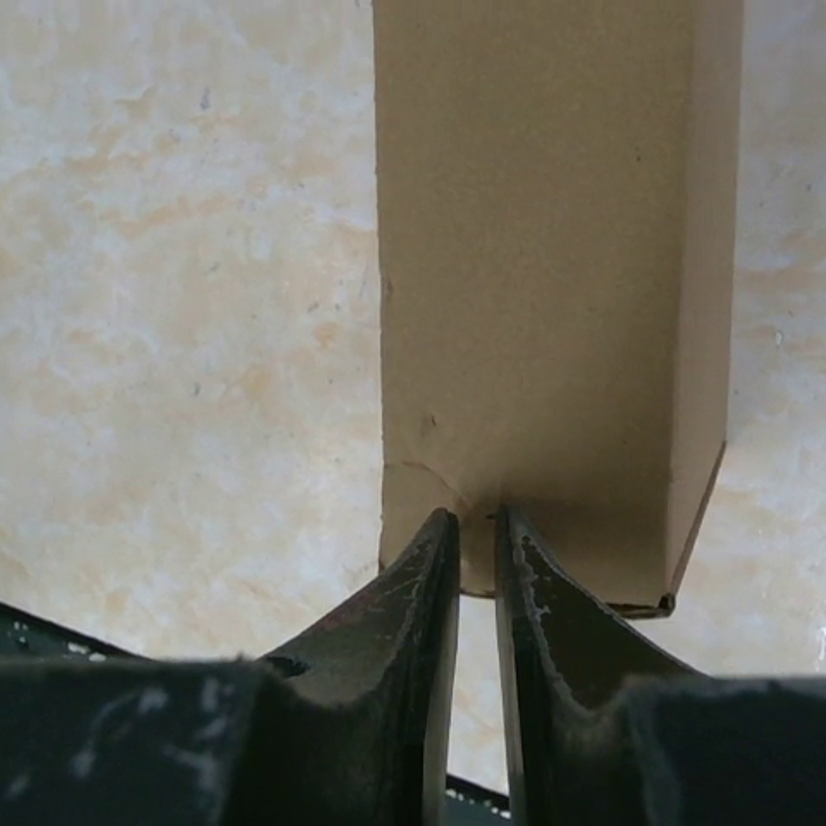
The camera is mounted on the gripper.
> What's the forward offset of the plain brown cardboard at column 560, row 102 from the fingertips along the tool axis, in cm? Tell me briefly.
5.4 cm ahead.
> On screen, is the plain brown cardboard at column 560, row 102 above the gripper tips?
Yes.
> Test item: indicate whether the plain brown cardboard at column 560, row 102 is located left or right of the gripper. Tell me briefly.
right
